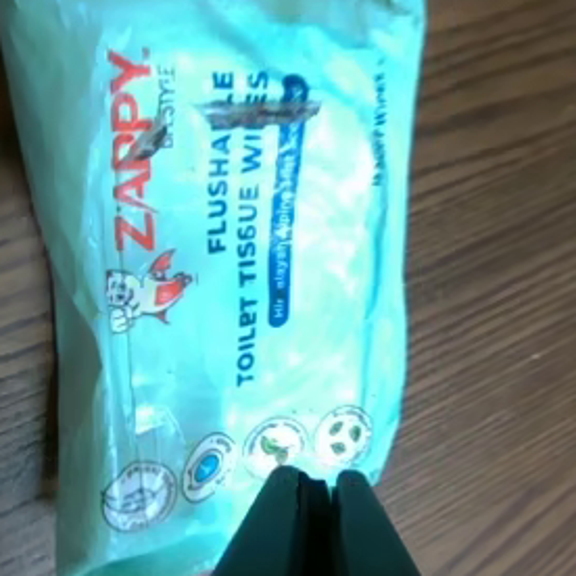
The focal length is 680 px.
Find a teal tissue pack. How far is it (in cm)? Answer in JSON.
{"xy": [211, 69], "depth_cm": 11.1}
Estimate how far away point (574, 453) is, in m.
0.224
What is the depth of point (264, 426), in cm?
13.9
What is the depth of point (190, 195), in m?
0.118
